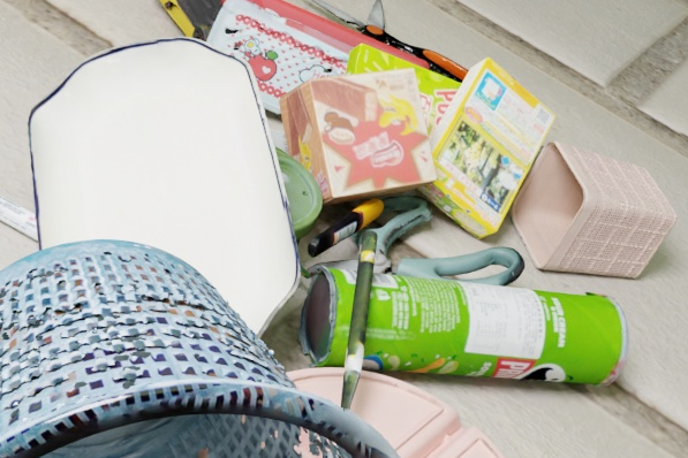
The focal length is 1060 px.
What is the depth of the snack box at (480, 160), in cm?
93.0
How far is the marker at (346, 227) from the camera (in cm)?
80.6
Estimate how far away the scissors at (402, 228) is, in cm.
83.0
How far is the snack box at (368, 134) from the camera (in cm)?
85.1
